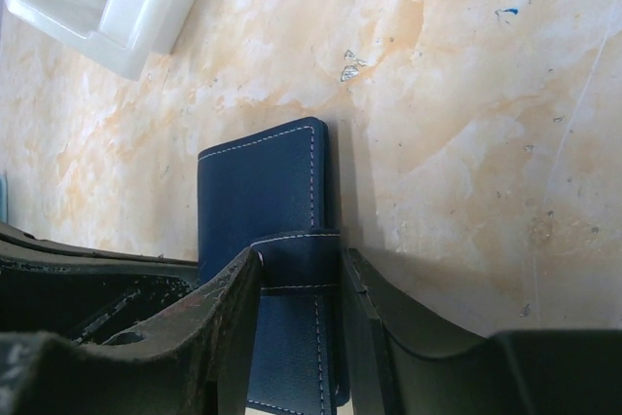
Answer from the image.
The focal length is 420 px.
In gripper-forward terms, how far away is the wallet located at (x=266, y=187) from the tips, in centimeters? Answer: 2.7 cm
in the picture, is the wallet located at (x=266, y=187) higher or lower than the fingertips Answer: higher
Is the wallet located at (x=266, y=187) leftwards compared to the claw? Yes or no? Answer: yes
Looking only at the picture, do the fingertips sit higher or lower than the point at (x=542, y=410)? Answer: higher
